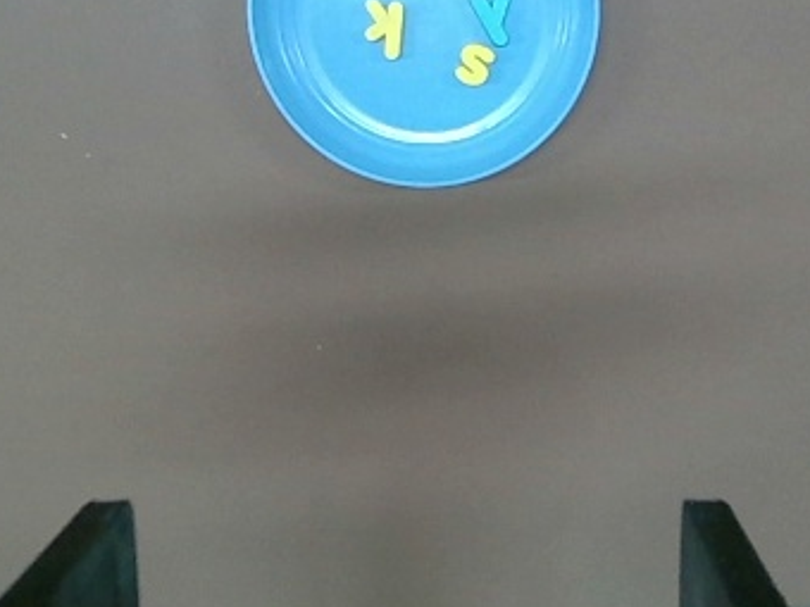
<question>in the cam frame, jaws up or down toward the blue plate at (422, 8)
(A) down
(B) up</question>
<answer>B</answer>
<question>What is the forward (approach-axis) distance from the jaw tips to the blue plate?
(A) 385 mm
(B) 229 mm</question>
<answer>A</answer>
